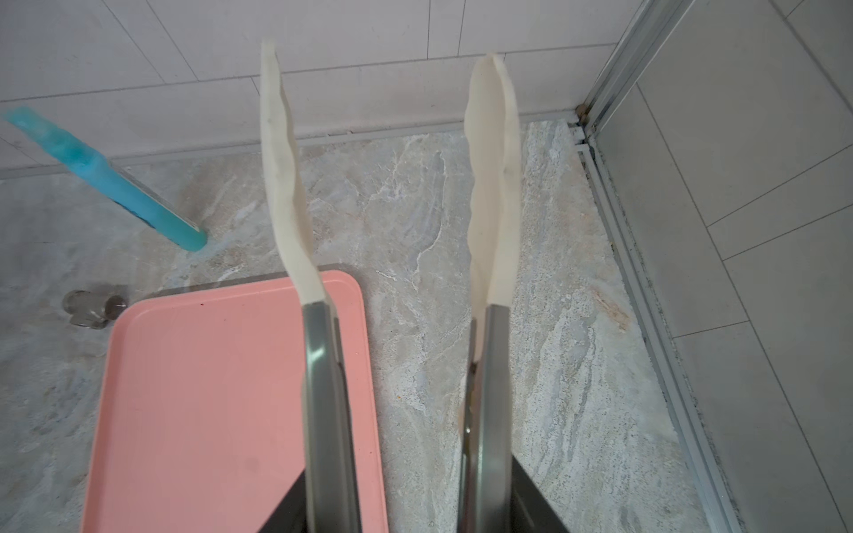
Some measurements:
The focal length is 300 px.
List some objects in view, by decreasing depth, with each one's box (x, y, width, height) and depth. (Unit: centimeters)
small metal object: [62, 290, 65, 39], 31.7 cm
pink tray: [81, 271, 307, 262], 29.8 cm
turquoise plastic tube: [4, 107, 203, 144], 23.7 cm

